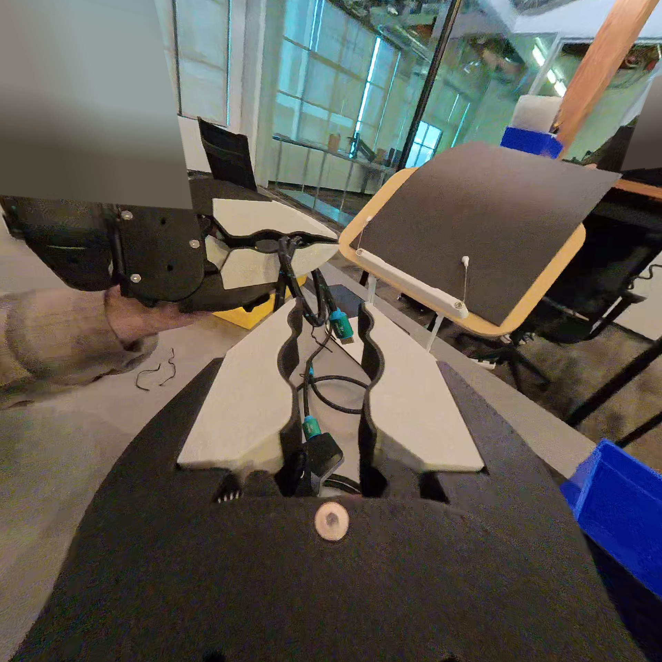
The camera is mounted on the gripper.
how far away is the point at column 257, row 135 from the camera in this shot
Answer: 4.70 m
Which is farther from the spot the photo was taken from, the point at column 232, row 121 or the point at column 422, row 320?
Answer: the point at column 232, row 121
Need depth of the point at column 390, row 313 from the camera.
Answer: 0.72 m
How far is the point at column 469, row 206 from where the picture was taken?
Answer: 0.48 m
